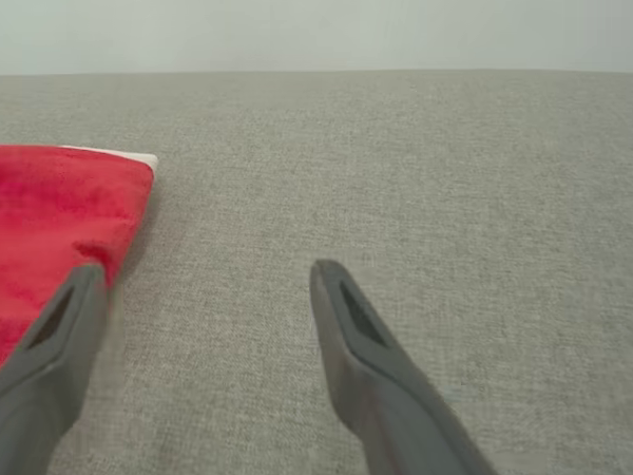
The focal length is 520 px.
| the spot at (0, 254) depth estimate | 17.6 cm |
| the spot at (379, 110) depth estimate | 32.0 cm |
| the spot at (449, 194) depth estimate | 24.1 cm |
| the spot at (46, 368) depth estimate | 7.4 cm |
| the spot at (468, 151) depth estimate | 27.4 cm |
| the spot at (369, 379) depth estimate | 8.3 cm |
